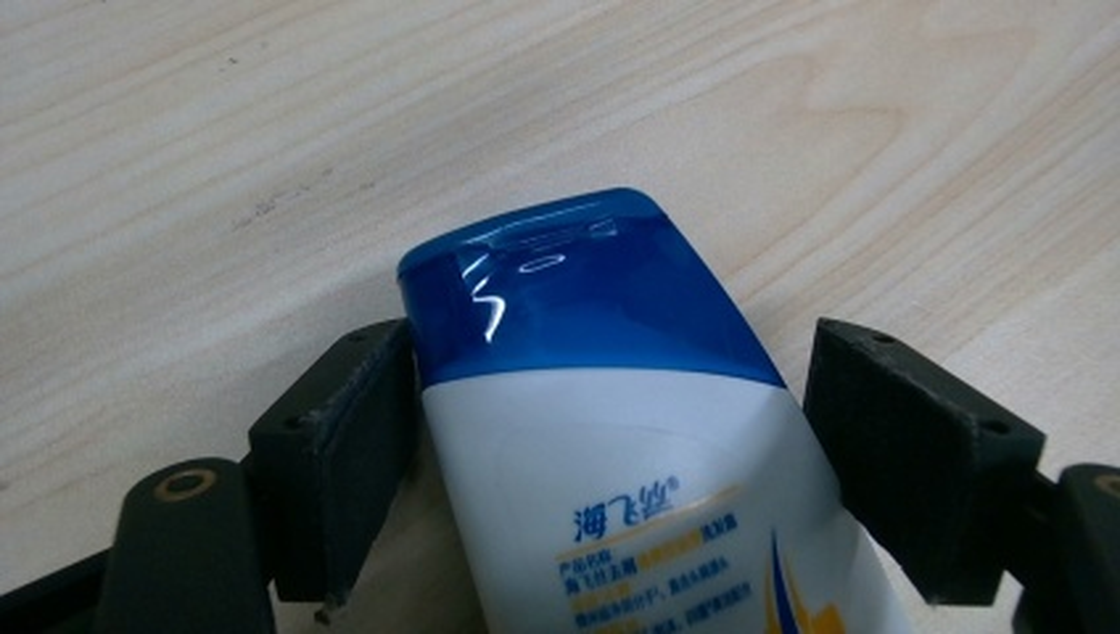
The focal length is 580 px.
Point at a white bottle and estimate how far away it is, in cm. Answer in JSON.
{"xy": [656, 521], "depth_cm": 7.0}
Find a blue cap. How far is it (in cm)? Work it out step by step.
Location: (569, 283)
Endpoints: (402, 287), (719, 287)
Apparent span = 719 − 402 = 317 px
Real span ≈ 4.7 cm
Distance = focal length × real span ÷ apparent span = 580 × 4.7 ÷ 317 = 8.6 cm
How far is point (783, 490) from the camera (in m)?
0.075
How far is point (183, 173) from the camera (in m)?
0.114
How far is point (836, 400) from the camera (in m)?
0.085
